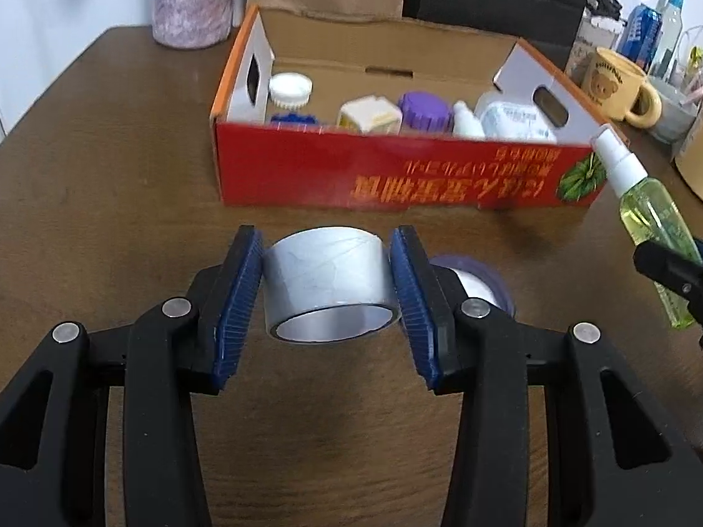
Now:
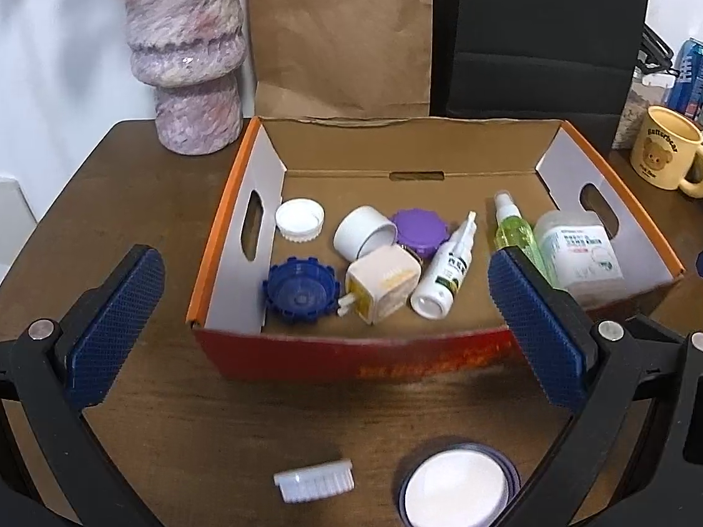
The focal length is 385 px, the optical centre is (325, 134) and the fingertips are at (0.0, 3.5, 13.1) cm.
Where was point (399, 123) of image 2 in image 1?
[377, 22]
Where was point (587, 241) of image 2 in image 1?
[524, 114]
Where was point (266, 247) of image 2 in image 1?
[261, 104]
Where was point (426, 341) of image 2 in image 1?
[418, 138]
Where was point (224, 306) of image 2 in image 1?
[238, 119]
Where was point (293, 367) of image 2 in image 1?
[297, 175]
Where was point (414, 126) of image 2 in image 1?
[389, 26]
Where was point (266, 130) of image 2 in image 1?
[261, 18]
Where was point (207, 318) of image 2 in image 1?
[227, 116]
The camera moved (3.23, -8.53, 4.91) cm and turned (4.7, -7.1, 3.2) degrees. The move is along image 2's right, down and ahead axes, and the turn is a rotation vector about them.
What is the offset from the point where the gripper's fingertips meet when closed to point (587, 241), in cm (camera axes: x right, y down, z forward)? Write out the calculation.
Same point in image 1: (524, 114)
Lens distortion: too large to triangulate
Depth by eye ≈ 24.2 cm
Right of the camera ≈ 20.6 cm
Down from the camera ≈ 8.4 cm
Offset = (right, down, depth) − fingertips = (20.6, 8.4, 24.2) − (0.0, 3.5, 13.1) = (20.6, 4.9, 11.1) cm
If I closed now, would that point be between the fingertips? no
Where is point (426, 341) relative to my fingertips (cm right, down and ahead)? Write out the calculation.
Same point in image 1: (418, 138)
Lens distortion: too large to triangulate
Depth by eye ≈ 16.7 cm
Right of the camera ≈ 5.0 cm
Down from the camera ≈ 10.3 cm
Offset = (right, down, depth) − fingertips = (5.0, 10.3, 16.7) − (0.0, 3.5, 13.1) = (5.0, 6.8, 3.6) cm
If I closed now, would that point be between the fingertips? no
